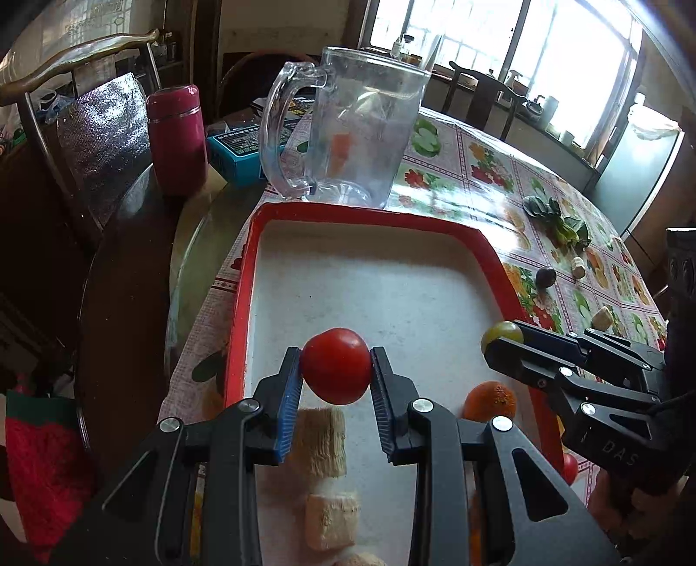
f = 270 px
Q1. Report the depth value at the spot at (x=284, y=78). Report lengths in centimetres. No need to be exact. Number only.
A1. 12

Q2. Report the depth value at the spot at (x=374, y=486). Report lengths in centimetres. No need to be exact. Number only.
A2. 12

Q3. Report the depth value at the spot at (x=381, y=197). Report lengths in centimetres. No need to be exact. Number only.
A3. 23

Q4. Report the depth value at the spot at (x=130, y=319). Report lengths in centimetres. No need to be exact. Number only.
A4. 18

